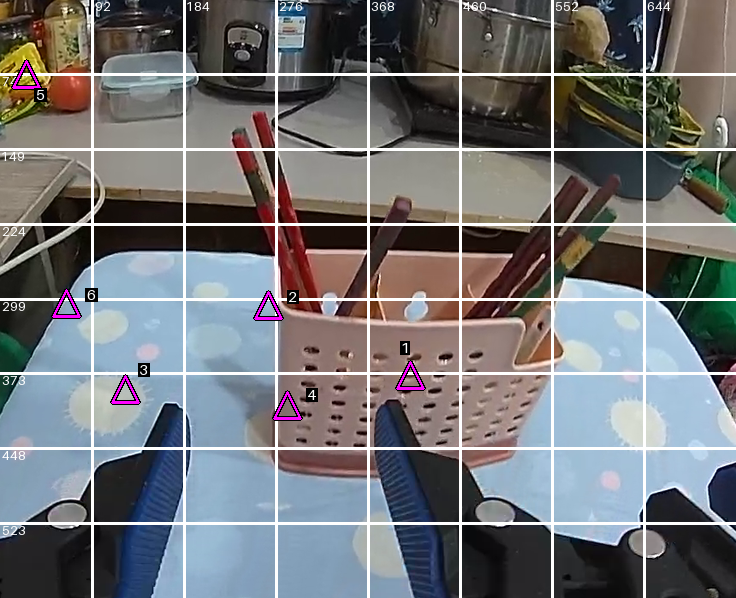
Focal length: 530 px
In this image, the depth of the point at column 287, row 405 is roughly 314 mm.
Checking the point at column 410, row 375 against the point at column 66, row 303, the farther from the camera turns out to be the point at column 66, row 303.
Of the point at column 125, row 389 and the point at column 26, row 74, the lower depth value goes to the point at column 125, row 389.
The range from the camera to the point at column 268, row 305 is 485 mm.
